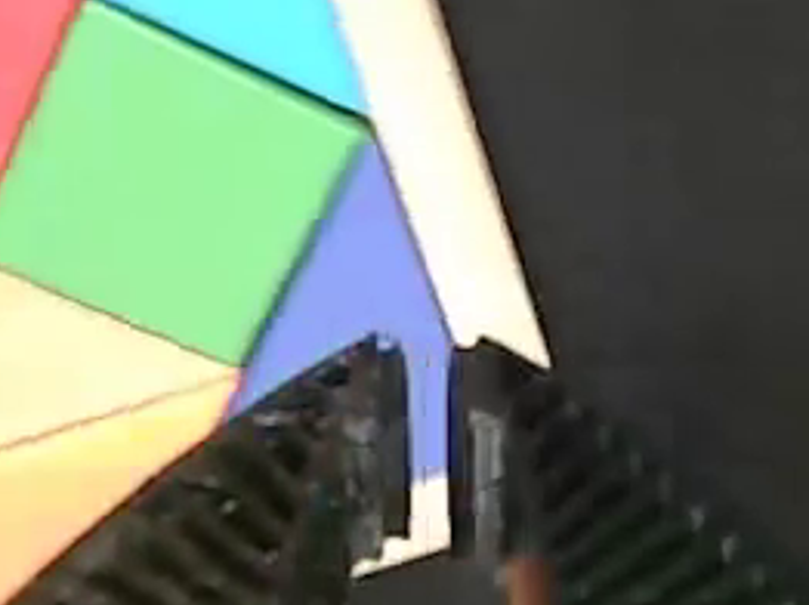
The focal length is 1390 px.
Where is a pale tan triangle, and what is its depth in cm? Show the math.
Pixel: (26, 359)
Edge pixels: (9, 275), (56, 429)
Span in pixels = sqrt((56 - 9)^2 + (429 - 275)^2) = 161 px
Real span: about 2.2 cm
Distance = focal length * real span / span in pixels = 1390 * 2.2 / 161 = 19.0 cm
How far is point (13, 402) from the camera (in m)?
0.185
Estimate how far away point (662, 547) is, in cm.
10.5
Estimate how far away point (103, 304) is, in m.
0.182
